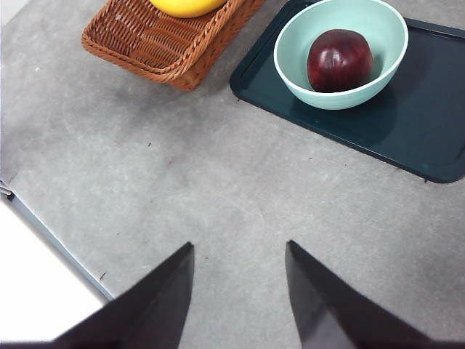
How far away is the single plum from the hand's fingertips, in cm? 24.4 cm
